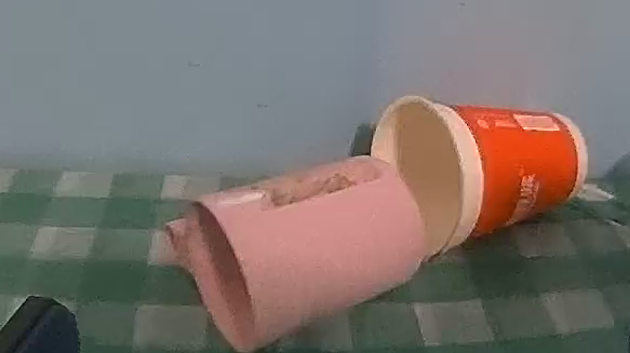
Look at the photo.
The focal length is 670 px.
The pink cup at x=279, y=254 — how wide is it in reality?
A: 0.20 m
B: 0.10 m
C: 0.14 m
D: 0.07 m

D: 0.07 m

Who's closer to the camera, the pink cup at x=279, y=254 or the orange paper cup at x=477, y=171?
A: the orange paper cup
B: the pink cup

B: the pink cup

